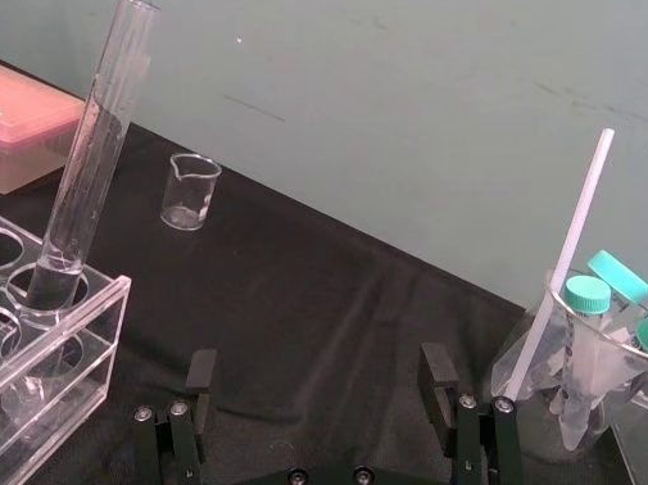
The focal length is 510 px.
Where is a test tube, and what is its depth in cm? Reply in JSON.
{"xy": [126, 60], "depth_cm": 18.8}
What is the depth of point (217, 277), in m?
0.357
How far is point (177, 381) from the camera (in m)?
0.270
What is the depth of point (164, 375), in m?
0.272
